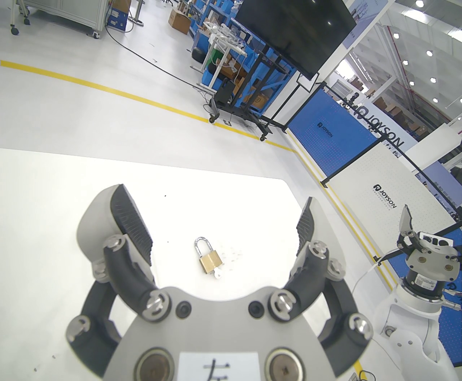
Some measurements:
How wide do my fingers need to spread to hold the small brass padlock at (210, 261) in mm?
42
how big is the small brass padlock at (210, 261) lengthwise
I need it in mm.
97
